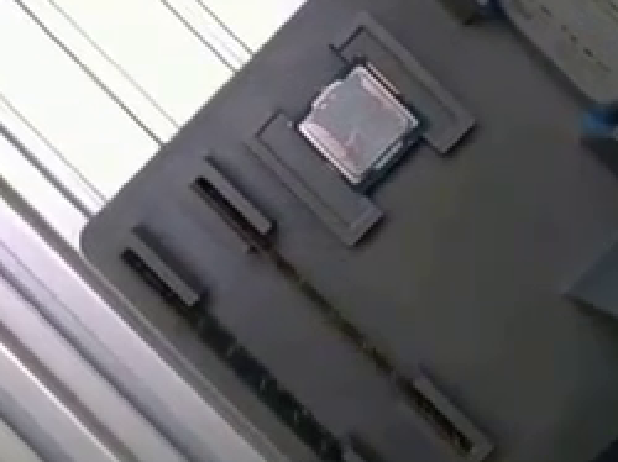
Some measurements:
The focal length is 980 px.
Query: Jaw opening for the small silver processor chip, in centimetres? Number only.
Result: 3.4
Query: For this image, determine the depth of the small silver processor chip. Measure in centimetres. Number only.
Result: 34.8
